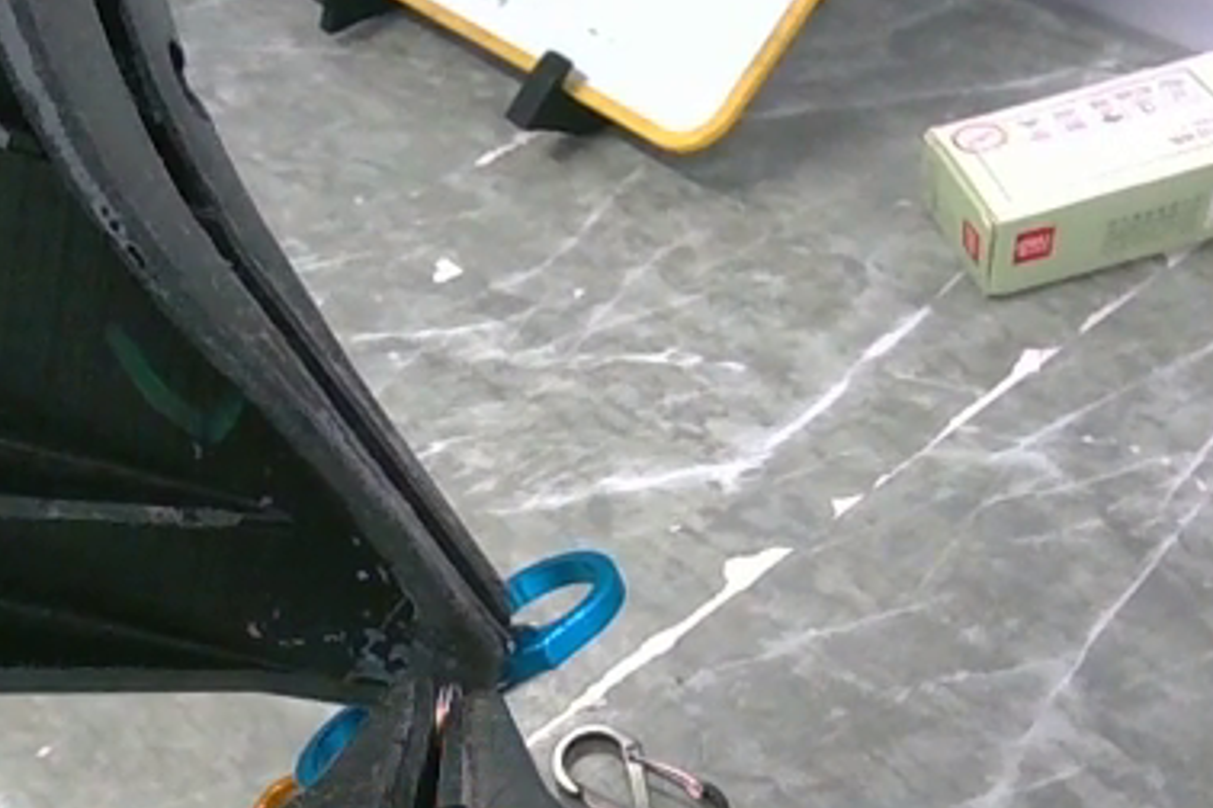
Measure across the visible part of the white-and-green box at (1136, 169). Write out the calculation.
Actual size: about 5.9 cm
Edge pixels: (1113, 82), (1159, 252)
Size in pixels = sqrt((1159 - 1113)^2 + (252 - 82)^2) = 176 px
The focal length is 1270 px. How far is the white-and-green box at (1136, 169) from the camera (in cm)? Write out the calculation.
Distance = focal length * actual size / size in pixels = 1270 * 5.9 / 176 = 42.6 cm
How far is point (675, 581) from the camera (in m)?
0.369
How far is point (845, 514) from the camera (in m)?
0.374
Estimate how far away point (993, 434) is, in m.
0.384
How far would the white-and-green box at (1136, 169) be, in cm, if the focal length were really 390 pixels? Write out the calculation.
Distance = focal length * actual size / size in pixels = 390 * 5.9 / 176 = 13.1 cm
